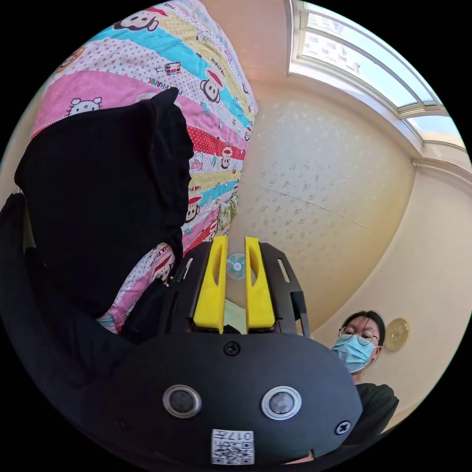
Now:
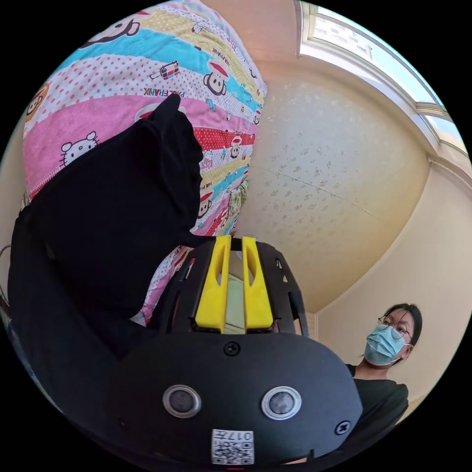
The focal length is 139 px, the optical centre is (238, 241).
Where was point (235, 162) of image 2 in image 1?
[226, 174]
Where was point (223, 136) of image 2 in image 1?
[215, 143]
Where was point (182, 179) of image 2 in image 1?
[170, 169]
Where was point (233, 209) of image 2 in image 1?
[223, 222]
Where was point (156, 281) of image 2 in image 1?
[131, 281]
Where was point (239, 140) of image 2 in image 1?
[229, 152]
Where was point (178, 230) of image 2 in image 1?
[162, 227]
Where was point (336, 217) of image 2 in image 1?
[326, 230]
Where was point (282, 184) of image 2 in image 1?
[272, 199]
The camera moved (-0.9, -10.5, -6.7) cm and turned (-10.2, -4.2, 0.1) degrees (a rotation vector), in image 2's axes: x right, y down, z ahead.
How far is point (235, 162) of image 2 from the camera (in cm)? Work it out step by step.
Same point in image 1: (226, 174)
Lens distortion: too large to triangulate
Estimated depth ≈ 108.4 cm
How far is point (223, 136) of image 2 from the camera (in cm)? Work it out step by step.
Same point in image 1: (215, 143)
Lens distortion: too large to triangulate
Estimated depth ≈ 69.4 cm
